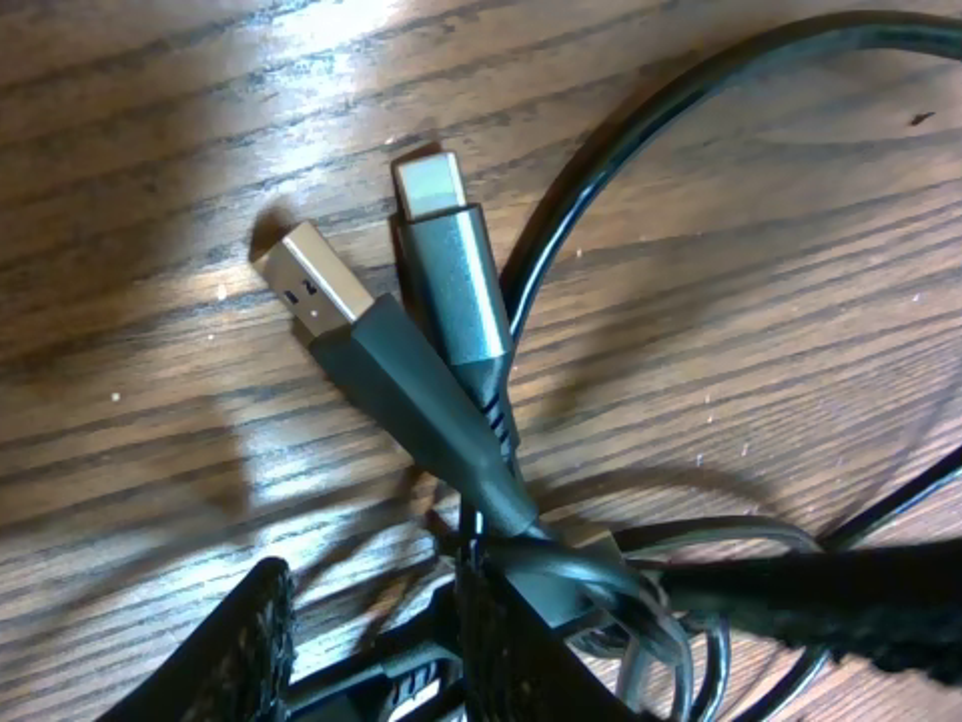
- How far do the arm's fingertips sit from the silver-tipped plug @ <307, 275>?
- 4.8 cm
- In 3D, how far are the fingertips from the tight knot @ <473, 504>?
- 1.9 cm
- Find the left/right offset of the grey plug @ <447, 251> relative to the tips of the gripper.
- 0.9 cm to the right
